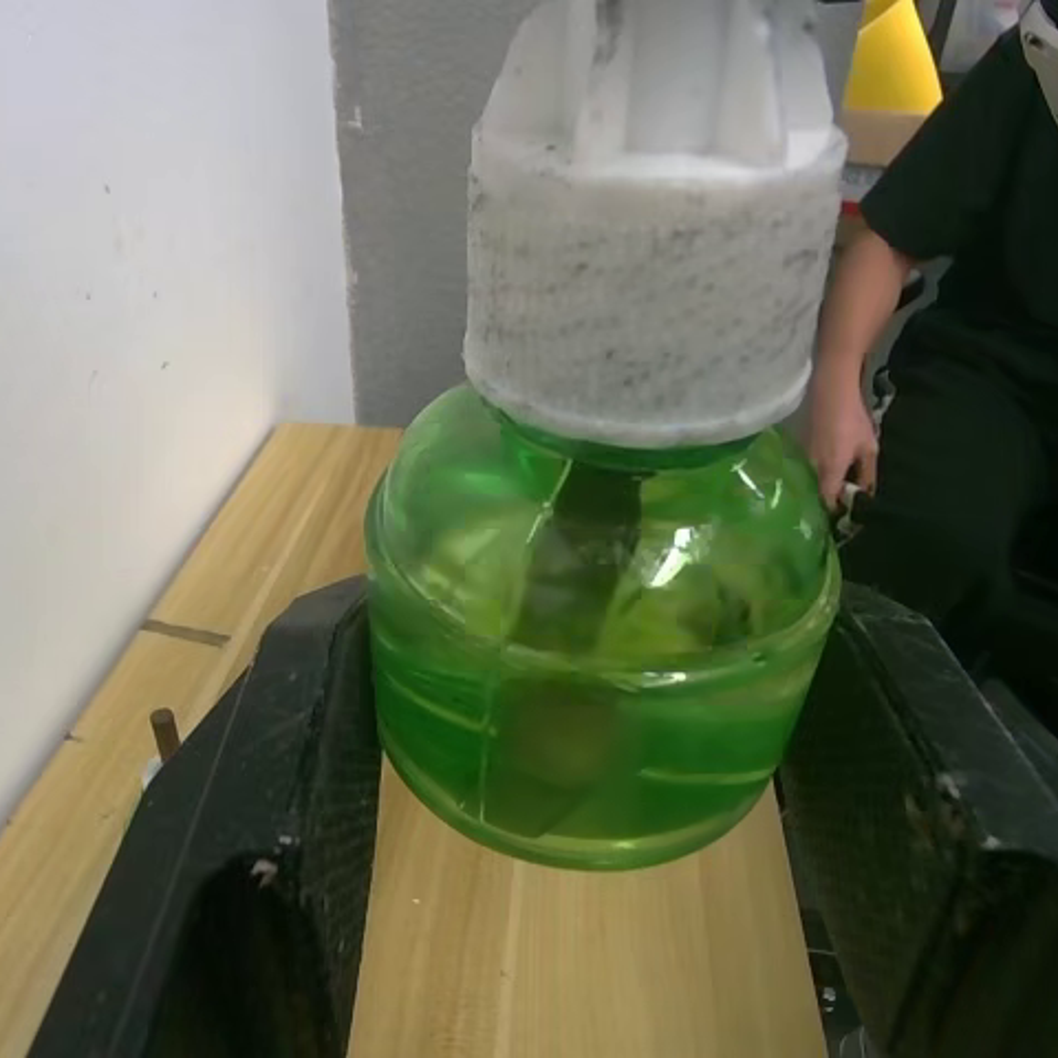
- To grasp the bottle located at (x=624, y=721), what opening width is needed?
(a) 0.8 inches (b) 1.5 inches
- (b)
